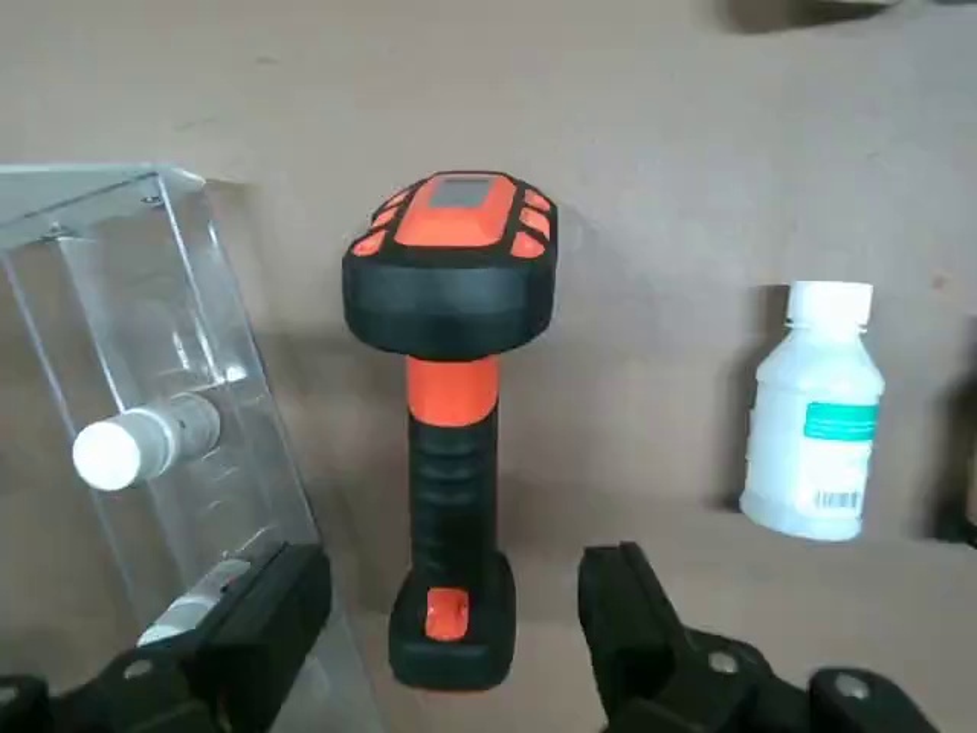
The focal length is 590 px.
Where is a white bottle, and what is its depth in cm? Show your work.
Pixel: (812, 429)
Endpoints: (799, 534), (834, 283)
Apparent size = sqrt((834 - 799)^2 + (534 - 283)^2) = 253 px
True size: about 9.8 cm
Depth = focal length * true size / apparent size = 590 * 9.8 / 253 = 22.9 cm
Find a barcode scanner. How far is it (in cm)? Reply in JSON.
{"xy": [451, 384], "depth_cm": 19.1}
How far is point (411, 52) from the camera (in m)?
0.251
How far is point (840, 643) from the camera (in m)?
0.277
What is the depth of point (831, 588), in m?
0.273
